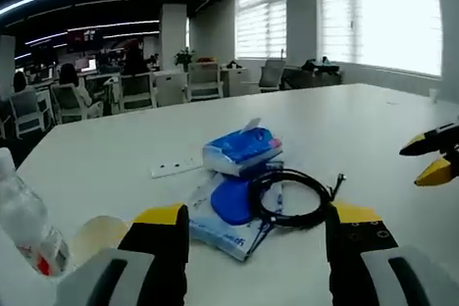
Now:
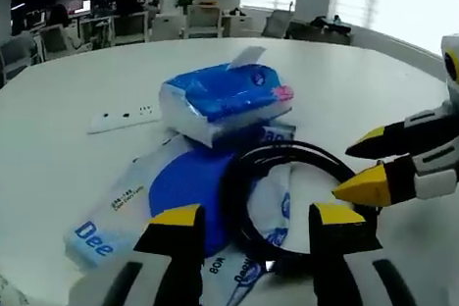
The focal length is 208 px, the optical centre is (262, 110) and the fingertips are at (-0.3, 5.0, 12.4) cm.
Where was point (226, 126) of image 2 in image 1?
[245, 164]
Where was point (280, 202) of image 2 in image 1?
[276, 198]
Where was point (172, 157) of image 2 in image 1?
[218, 183]
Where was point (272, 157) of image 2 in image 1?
[272, 178]
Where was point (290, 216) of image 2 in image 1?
[284, 205]
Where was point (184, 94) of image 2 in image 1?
[221, 150]
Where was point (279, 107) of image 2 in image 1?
[274, 151]
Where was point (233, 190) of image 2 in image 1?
[253, 194]
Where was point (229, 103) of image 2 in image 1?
[246, 152]
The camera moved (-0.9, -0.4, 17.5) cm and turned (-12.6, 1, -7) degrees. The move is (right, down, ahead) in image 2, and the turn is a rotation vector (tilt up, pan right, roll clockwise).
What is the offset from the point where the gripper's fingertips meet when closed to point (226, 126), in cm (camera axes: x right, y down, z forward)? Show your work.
Match in image 1: (245, 164)
Lens distortion: small
With the camera's turn undone = (245, 164) rotated by (12.6, -1, 7) degrees = (238, 115)
Disparity in x = 238 - 226 = 12 px
Pixels from centre = 238 - 262 = -24 px
Depth = (focal length · move right - pixels from centre · move ahead) / disparity = (208 · (-0.9) - (-24) · 17.5) / 12 = (-187.2 - (-420)) / 12 = 232.8 / 12 = 19.4 cm
Right of the camera ≈ -3.5 cm
Down from the camera ≈ 1.4 cm
Offset = (right, down, depth) - fingertips = (-3.5, 1.4, 19.4) - (-0.3, 5.0, 12.4) = (-3.2, -3.6, 7.0) cm
Between the fingers? no
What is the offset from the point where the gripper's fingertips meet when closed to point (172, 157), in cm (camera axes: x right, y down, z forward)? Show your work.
Match in image 1: (218, 183)
Lens distortion: small
With the camera's turn undone = (218, 183) rotated by (12.6, -1, 7) degrees = (211, 129)
Disparity in x = 211 - 172 = 39 px
Pixels from centre = 211 - 262 = -51 px
Depth = (focal length · move right - pixels from centre · move ahead) / disparity = (208 · (-0.9) - (-51) · 17.5) / 39 = (-187.2 - (-892.5)) / 39 = 705.3 / 39 = 18.1 cm
Right of the camera ≈ -8.6 cm
Down from the camera ≈ 4.4 cm
Offset = (right, down, depth) - fingertips = (-8.6, 4.4, 18.1) - (-0.3, 5.0, 12.4) = (-8.3, -0.6, 5.7) cm
Between the fingers? no
